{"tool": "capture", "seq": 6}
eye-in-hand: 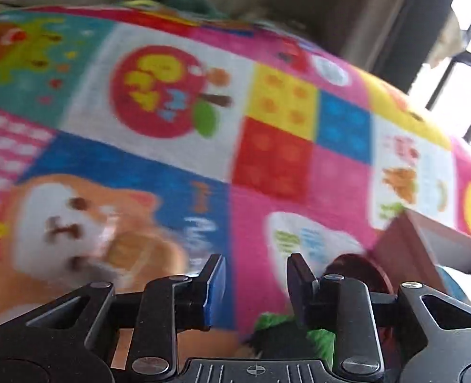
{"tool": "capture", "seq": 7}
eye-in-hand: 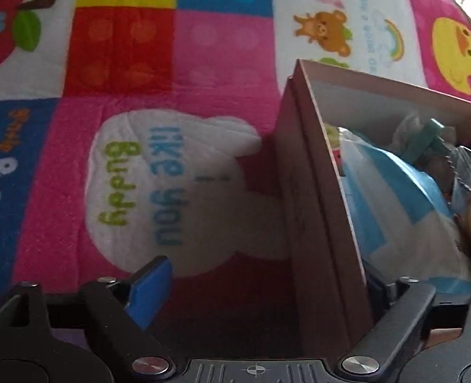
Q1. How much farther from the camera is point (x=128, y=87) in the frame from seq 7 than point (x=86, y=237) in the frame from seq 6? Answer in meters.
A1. 0.042

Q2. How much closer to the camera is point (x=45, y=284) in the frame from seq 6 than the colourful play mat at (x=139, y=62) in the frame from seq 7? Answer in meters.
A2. 0.095

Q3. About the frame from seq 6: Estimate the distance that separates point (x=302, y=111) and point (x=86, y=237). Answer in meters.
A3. 0.325

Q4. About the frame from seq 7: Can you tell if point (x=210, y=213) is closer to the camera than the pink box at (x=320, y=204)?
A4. No

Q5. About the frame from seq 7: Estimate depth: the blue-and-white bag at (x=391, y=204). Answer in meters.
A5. 0.153

